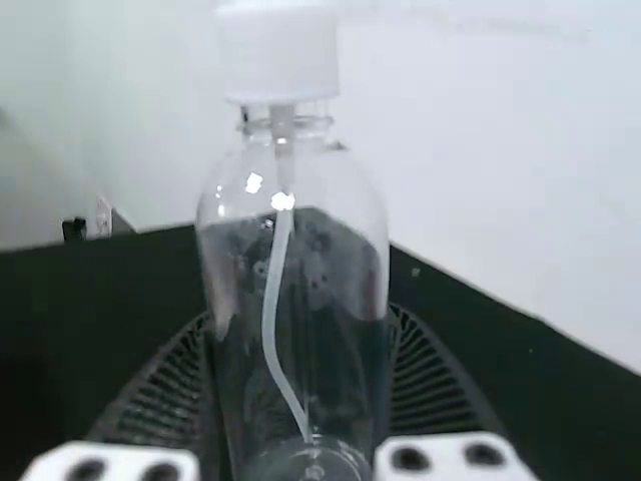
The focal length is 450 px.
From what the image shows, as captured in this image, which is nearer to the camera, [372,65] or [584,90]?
[584,90]

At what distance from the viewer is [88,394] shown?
0.24m

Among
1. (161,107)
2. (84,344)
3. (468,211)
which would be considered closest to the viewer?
(84,344)

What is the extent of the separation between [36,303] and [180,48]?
1.563 ft

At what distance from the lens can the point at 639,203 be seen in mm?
300

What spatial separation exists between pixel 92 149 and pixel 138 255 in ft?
2.56

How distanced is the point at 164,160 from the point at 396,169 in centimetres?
48.4

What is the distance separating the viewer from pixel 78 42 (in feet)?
3.12

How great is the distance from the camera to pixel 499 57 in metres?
0.34

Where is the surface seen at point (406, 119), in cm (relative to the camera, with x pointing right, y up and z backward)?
(8.3, 10.6, -41.4)

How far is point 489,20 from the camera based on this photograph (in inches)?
13.45

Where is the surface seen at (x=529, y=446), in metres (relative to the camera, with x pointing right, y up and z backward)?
(0.116, -0.114, -0.246)

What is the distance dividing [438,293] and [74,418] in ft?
0.89

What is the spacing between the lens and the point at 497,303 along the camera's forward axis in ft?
1.22

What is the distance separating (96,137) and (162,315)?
828mm

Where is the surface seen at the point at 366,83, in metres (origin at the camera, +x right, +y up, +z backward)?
(0.049, 0.147, -0.437)

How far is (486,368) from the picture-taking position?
300mm

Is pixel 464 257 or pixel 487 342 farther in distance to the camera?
pixel 464 257

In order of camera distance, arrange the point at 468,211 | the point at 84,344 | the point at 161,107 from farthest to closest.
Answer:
the point at 161,107, the point at 468,211, the point at 84,344

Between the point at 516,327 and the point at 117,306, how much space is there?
0.946 ft

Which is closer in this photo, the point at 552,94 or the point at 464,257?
the point at 552,94

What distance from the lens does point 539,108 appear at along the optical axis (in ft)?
1.09

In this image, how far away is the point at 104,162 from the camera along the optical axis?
0.99 m
